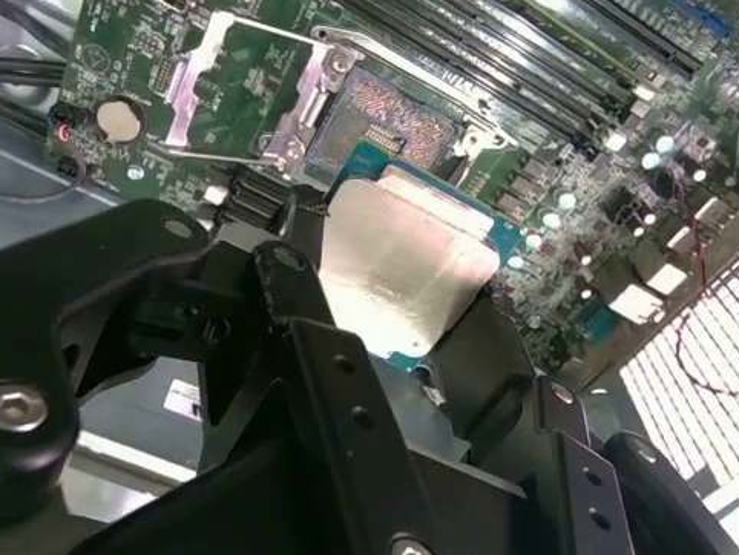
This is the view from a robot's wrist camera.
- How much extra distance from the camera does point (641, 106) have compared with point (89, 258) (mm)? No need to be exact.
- About 193 mm
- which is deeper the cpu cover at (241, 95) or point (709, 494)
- The cpu cover at (241, 95)
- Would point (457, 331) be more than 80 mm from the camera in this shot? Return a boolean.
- True
